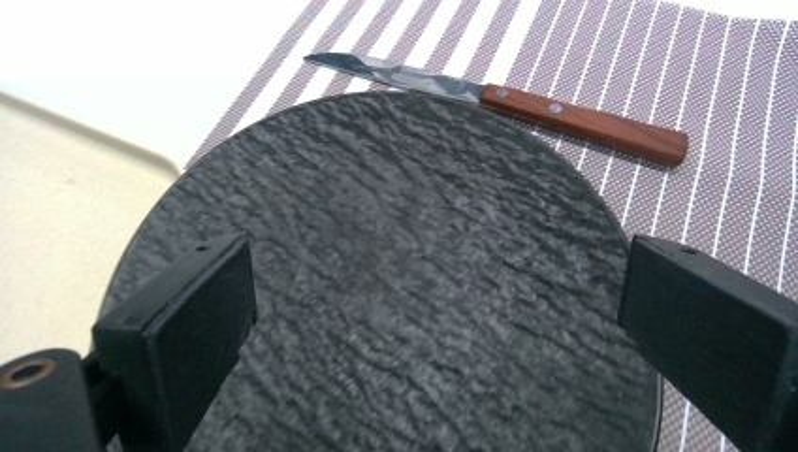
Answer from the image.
Judging from the image, the wooden handle at pixel [655, 144] is about 0.095 meters long.
Edge to edge, the wooden handle at pixel [655, 144] spans 0.014 meters.
Taking depth into account, the striped placemat at pixel [687, 70] and the dark round plate at pixel [435, 343] are 0.196 meters apart.
When the striped placemat at pixel [687, 70] and the dark round plate at pixel [435, 343] are compared by distance to the camera, the closer is the dark round plate.
The photo places the wooden handle at pixel [655, 144] at a depth of 0.187 meters.
